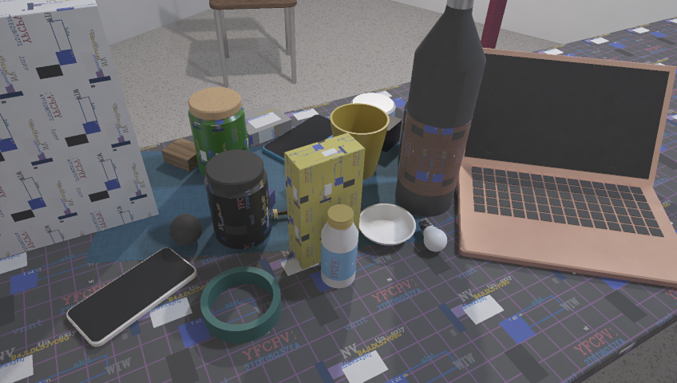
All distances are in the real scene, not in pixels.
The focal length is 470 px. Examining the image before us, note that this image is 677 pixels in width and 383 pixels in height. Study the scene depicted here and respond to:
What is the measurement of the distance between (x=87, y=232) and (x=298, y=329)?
0.335m

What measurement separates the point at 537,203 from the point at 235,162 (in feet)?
1.476

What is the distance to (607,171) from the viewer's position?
2.502ft

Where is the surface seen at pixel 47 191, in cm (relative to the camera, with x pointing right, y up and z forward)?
(-36.5, 0.1, 59.4)

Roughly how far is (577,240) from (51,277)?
700 mm

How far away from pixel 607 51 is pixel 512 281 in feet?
2.827

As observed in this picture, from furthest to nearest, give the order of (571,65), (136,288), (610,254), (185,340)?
1. (571,65)
2. (610,254)
3. (136,288)
4. (185,340)

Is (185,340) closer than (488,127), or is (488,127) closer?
(185,340)

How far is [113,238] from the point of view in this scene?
65.5 centimetres

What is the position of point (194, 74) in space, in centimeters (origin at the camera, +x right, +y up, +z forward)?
(-83.8, 68.0, 275.3)

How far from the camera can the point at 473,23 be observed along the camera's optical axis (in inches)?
21.76

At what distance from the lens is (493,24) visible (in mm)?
2188

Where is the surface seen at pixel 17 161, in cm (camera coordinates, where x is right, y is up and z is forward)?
(-37.6, 3.5, 55.6)

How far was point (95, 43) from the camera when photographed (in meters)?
0.519

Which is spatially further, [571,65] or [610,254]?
[571,65]

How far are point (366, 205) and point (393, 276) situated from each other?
0.459 feet

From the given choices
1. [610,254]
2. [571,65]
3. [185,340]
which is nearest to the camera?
[185,340]

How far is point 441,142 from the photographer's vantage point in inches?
24.36

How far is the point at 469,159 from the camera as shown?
0.789 meters

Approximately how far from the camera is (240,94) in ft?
8.498

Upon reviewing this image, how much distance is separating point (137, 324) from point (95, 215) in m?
0.182

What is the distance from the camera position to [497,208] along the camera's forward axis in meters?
0.704
